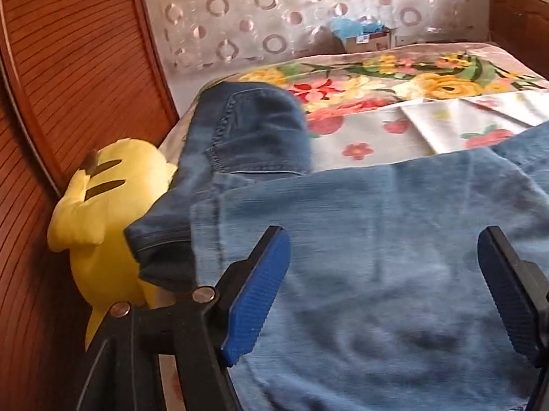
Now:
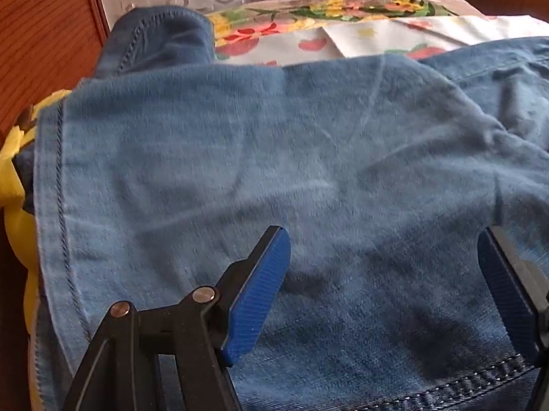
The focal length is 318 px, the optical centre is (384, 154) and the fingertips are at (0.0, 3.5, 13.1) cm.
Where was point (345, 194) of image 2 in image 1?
[457, 274]
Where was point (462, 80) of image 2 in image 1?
[529, 164]
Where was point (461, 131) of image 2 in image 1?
[536, 220]
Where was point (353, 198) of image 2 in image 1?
[463, 278]
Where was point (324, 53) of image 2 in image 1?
[408, 137]
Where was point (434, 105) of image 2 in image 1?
[514, 196]
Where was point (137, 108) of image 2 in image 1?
[285, 209]
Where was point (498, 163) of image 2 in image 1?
out of view
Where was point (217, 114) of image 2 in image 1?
[350, 211]
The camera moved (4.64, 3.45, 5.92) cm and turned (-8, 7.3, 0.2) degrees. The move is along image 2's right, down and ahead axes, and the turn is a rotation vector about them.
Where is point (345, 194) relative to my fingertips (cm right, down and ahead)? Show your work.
In image 1: (457, 274)
Lens distortion: too large to triangulate
Estimated depth ≈ 17.1 cm
Right of the camera = (x - centre x) · depth / focal length = (345 - 384) · 17.1 / 318 = -2.1 cm
Down from the camera = (y - centre y) · depth / focal length = (194 - 154) · 17.1 / 318 = 2.2 cm
From the fingertips = (right, down, depth) - fingertips = (-2.1, 2.2, 17.1) - (0.0, 3.5, 13.1) = (-2.1, -1.3, 4.0) cm
Would the fingertips close on that exact spot? no
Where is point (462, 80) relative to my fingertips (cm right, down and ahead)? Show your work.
In image 1: (529, 164)
Lens distortion: too large to triangulate
Estimated depth ≈ 28.9 cm
Right of the camera ≈ 7.3 cm
Down from the camera ≈ -7.0 cm
From the fingertips = (right, down, depth) - fingertips = (7.3, -7.0, 28.9) - (0.0, 3.5, 13.1) = (7.3, -10.5, 15.8) cm
Would the fingertips close on that exact spot? no
